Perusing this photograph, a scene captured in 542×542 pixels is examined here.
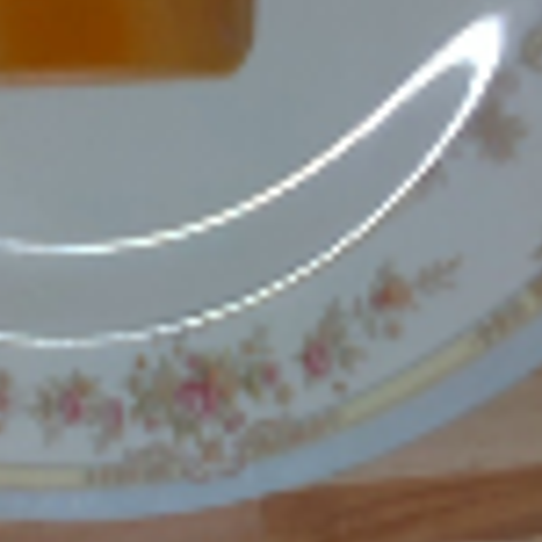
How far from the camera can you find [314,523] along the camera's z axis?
0.273 metres

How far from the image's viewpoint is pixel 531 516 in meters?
0.278

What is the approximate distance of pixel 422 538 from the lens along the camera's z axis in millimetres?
282

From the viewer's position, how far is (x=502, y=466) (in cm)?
25.9
